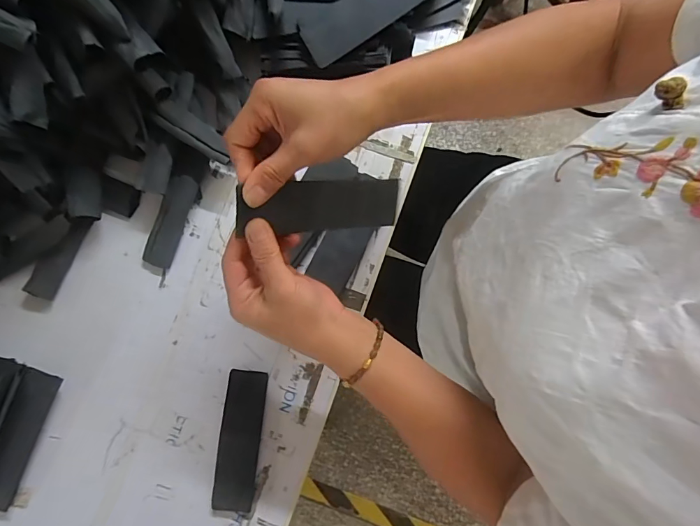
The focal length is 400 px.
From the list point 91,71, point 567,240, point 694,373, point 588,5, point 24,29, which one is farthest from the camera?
point 91,71

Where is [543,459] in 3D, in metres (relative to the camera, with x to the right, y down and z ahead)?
(0.112, 0.114, 0.233)

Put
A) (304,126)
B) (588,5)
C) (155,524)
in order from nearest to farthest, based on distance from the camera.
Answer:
(304,126) → (588,5) → (155,524)

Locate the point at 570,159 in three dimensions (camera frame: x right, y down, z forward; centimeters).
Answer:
(13.5, -6.4, 24.5)

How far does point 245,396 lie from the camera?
1.528ft

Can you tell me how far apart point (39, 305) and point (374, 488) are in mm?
1028

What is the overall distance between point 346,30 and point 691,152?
391 millimetres

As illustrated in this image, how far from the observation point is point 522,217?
0.282m

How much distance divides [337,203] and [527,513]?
0.268 metres

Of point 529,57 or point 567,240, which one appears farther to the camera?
point 529,57

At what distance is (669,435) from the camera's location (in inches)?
6.94

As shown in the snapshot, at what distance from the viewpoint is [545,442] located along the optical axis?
22.9 centimetres

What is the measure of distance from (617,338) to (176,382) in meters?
0.445

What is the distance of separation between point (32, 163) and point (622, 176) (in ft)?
1.673

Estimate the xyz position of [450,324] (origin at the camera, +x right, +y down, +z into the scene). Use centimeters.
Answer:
(10.9, 6.7, 43.4)

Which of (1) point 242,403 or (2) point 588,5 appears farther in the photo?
(1) point 242,403

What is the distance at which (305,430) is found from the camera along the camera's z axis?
0.460 m

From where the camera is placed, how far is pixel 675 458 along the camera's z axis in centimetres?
17.4

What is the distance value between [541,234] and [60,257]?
52.8cm

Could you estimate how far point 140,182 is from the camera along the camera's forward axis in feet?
1.507

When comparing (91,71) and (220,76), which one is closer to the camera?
(91,71)

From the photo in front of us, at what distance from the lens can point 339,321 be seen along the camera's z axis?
0.331 m

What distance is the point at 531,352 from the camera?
0.233 metres
